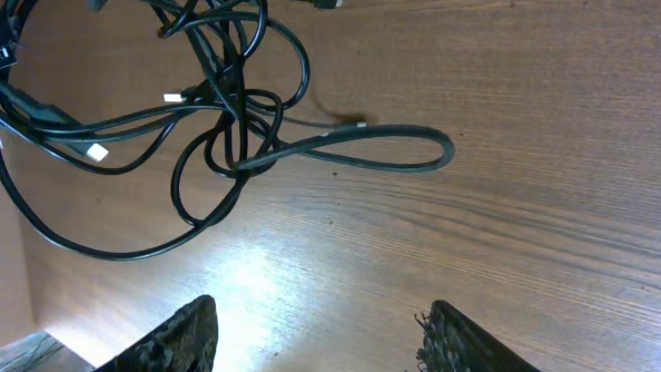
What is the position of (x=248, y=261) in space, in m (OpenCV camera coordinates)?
(-0.090, 0.082, 0.396)

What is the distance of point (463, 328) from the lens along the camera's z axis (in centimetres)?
7.6

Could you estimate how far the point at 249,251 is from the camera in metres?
0.39

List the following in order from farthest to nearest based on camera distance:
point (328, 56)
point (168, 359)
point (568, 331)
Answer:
point (328, 56) → point (568, 331) → point (168, 359)

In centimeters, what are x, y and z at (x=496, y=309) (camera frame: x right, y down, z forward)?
(12.5, 9.2, 27.2)

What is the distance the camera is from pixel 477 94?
25.4cm

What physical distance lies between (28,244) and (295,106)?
2.299ft

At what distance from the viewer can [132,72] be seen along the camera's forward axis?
17.48 inches

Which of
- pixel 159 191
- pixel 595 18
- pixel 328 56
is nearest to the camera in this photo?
pixel 595 18

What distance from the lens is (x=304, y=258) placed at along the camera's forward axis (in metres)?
0.36

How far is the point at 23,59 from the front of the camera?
58.5 centimetres

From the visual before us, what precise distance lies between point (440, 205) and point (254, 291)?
229 mm

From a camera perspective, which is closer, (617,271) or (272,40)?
(617,271)

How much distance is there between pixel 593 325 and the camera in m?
0.24

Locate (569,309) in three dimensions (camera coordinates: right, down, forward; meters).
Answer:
(0.163, 0.084, 0.248)

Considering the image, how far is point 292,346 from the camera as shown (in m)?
0.38

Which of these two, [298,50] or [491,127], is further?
[298,50]

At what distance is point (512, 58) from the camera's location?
0.789 ft

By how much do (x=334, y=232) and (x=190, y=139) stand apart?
0.20 meters

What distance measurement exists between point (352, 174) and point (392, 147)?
0.04 meters

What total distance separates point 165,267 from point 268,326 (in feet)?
0.58

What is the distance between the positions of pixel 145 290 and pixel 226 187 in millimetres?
241

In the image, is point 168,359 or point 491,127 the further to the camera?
point 491,127
